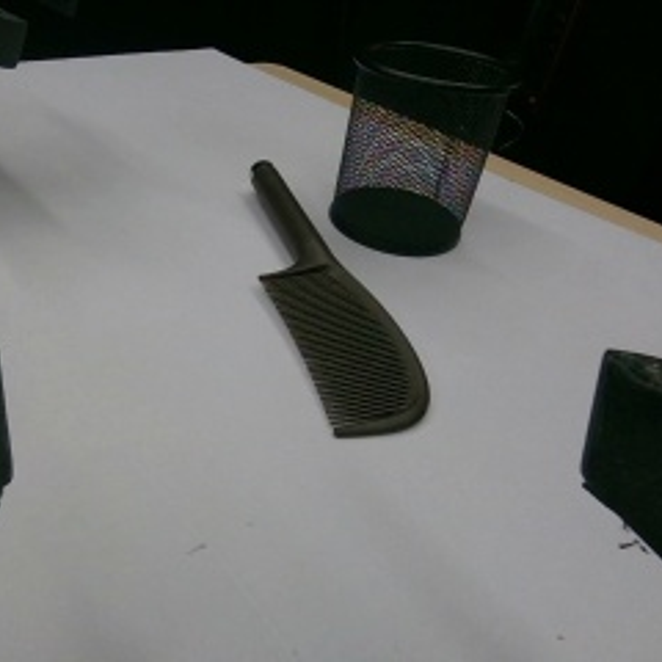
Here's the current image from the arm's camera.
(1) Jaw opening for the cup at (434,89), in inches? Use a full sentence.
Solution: The width of the cup at (434,89) is 3.0 in.
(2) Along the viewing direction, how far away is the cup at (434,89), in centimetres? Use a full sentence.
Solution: The z-distance from the camera to the cup at (434,89) is 29.2 cm.
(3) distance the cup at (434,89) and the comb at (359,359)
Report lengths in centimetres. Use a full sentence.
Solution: A string stretched from the cup at (434,89) to the comb at (359,359) would measure 14.1 cm.
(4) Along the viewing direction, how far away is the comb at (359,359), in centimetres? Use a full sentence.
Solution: From where the picture was taken, the comb at (359,359) is about 26.0 cm away.
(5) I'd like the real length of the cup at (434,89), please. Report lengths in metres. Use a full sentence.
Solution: The overall length of the cup at (434,89) works out to 0.125 m.
